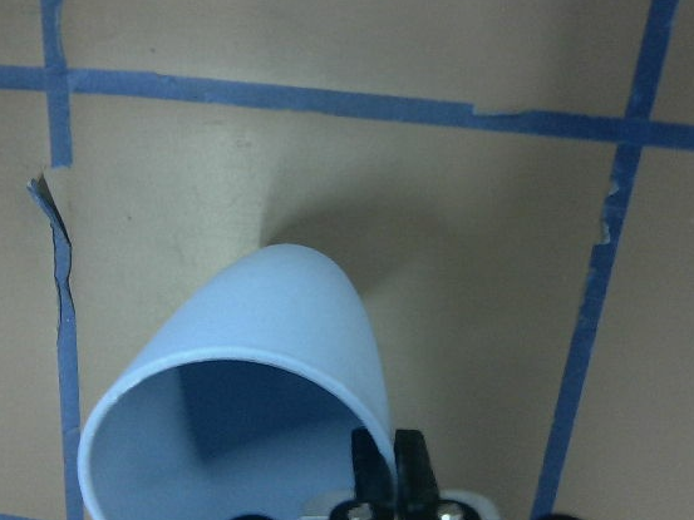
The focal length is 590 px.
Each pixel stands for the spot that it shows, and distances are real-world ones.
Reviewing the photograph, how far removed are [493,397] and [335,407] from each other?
95mm

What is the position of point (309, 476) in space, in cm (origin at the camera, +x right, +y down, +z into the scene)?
(-1.3, 7.3, 19.8)

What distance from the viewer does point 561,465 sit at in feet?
0.944

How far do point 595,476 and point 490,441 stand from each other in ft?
0.180

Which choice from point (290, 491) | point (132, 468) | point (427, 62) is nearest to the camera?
point (132, 468)

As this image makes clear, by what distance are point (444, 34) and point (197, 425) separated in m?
0.174

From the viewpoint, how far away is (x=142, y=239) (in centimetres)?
27.1

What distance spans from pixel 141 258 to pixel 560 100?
0.643 feet

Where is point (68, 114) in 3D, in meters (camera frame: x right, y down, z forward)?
(-0.121, -0.063, 0.255)

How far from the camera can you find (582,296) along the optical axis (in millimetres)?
259

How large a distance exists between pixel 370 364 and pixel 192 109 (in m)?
0.143

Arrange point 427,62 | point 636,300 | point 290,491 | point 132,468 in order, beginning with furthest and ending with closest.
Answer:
point 636,300 → point 427,62 → point 290,491 → point 132,468

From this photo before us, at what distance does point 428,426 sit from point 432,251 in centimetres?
9.0

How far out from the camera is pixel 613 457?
0.284 meters

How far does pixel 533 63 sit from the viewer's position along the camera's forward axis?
0.756 ft

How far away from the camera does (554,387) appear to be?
275mm

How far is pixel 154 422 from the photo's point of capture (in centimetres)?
18.6

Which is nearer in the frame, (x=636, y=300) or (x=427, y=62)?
(x=427, y=62)

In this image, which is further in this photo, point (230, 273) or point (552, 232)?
point (552, 232)

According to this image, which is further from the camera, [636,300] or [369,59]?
[636,300]

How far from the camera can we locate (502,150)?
0.796ft

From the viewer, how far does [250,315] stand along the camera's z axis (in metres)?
0.157

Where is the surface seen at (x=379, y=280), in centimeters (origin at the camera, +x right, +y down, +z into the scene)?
(1.5, 0.9, 26.6)
